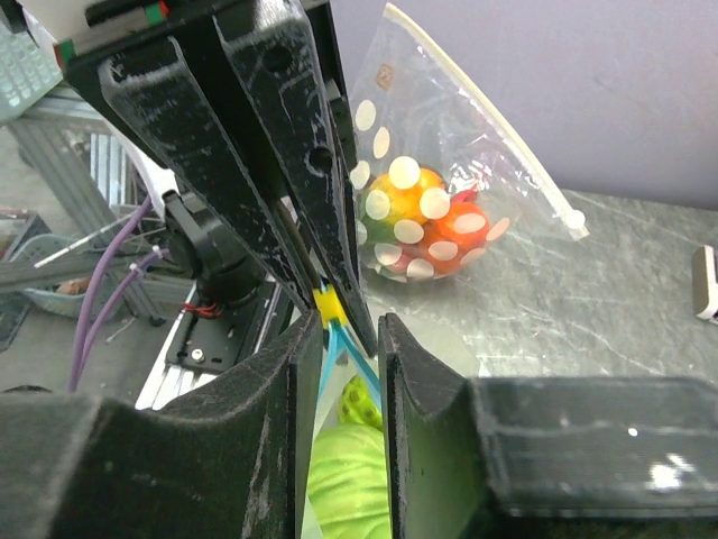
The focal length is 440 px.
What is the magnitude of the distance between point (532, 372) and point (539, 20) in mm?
390

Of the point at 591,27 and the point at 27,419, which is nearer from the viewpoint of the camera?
the point at 27,419

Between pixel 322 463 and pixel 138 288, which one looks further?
pixel 138 288

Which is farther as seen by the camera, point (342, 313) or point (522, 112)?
point (522, 112)

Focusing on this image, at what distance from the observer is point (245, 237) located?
139 mm

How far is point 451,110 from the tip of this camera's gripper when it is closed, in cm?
29.3

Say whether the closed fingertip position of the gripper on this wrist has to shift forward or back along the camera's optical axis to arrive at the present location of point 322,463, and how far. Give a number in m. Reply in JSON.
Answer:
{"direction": "forward", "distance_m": 0.081}

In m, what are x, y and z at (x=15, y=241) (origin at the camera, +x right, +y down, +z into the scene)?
(-1.007, -0.070, 1.246)

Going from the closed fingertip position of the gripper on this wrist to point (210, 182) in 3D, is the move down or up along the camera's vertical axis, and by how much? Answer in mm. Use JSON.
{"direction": "up", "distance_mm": 40}

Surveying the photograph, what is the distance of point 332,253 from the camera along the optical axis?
146mm

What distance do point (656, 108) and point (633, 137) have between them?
4.5 cm

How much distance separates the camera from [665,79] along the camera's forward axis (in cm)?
52.4

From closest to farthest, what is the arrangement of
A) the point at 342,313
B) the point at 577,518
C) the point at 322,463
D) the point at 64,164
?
the point at 577,518 < the point at 342,313 < the point at 322,463 < the point at 64,164

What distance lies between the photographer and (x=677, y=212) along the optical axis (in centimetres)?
61.3

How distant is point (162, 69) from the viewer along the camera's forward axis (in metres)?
0.10

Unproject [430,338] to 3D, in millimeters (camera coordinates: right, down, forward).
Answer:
(67, 77, 470)

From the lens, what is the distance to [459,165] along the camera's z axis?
1.303 ft

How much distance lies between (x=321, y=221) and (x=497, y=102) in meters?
0.52

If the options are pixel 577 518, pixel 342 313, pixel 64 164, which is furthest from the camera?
pixel 64 164

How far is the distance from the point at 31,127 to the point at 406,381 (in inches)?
34.19

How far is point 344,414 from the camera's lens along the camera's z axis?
260 mm

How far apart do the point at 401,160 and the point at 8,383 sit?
1.35 m

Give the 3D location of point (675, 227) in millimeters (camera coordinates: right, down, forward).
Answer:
(421, -53, 595)

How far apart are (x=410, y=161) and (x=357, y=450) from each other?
261 mm

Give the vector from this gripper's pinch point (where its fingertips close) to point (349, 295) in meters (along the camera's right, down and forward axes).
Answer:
(-0.003, -0.007, 0.004)

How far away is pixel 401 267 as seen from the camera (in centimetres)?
46.8

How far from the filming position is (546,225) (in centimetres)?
40.3
